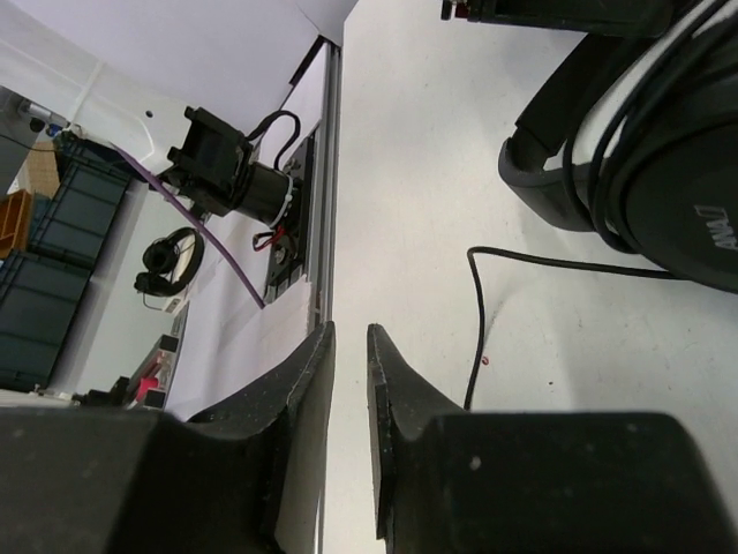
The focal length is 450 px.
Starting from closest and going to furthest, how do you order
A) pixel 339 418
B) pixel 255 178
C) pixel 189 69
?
pixel 339 418
pixel 255 178
pixel 189 69

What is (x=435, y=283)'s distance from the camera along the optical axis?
0.900 ft

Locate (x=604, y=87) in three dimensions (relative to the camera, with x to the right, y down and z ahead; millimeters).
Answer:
(111, -93, 211)

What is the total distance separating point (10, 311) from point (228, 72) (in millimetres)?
2127

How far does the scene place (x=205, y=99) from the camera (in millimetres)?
776

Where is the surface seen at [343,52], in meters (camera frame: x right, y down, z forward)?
(-0.035, -0.306, 0.594)

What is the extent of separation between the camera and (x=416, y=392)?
90 mm

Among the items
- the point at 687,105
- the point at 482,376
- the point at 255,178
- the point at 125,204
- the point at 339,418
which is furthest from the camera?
the point at 125,204

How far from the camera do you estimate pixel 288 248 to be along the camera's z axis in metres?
0.50

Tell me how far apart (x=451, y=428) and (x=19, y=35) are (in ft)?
1.62

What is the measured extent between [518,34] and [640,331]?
21.7 cm

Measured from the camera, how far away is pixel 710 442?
13.7 centimetres

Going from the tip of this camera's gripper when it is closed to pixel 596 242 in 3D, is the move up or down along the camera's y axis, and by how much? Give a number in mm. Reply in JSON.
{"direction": "up", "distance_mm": 34}

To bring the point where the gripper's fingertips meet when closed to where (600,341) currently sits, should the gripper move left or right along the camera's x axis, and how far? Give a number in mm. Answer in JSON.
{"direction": "right", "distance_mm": 97}

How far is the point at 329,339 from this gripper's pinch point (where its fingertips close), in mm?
23

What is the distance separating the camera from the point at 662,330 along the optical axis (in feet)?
0.52

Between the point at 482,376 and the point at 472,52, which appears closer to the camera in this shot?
the point at 482,376

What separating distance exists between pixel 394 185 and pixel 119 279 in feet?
8.16

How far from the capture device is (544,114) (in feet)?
0.71

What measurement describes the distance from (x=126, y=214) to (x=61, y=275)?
48.4 centimetres

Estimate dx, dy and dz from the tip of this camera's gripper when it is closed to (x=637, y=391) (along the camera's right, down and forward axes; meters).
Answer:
(0.102, 0.022, 0.010)

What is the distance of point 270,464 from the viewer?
0.05 meters

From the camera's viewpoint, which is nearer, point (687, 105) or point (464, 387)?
point (687, 105)

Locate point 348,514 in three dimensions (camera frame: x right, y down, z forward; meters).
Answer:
(-0.012, 0.138, 0.269)

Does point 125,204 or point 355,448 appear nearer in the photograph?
point 355,448

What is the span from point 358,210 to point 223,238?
0.51 meters

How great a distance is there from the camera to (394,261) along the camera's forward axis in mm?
319
